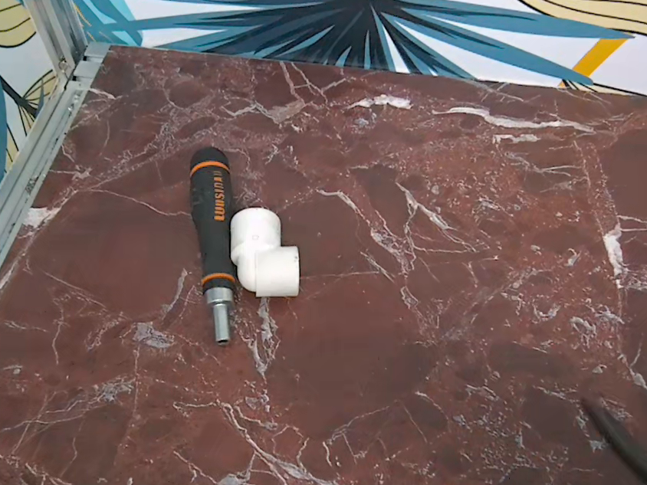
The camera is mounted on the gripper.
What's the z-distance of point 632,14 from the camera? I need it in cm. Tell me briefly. Point 632,14 lies at roughly 48.8 centimetres from the camera.
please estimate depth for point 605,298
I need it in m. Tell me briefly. The z-distance from the camera to point 605,298 is 0.400 metres.
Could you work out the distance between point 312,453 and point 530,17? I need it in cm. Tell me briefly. Taking depth into account, point 312,453 and point 530,17 are 39.4 centimetres apart.
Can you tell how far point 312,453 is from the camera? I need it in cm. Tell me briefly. From where the picture was taken, point 312,453 is about 32.4 centimetres away.
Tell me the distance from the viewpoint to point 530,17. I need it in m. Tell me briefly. In camera coordinates, point 530,17 has a depth of 0.496 metres.
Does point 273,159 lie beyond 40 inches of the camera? no
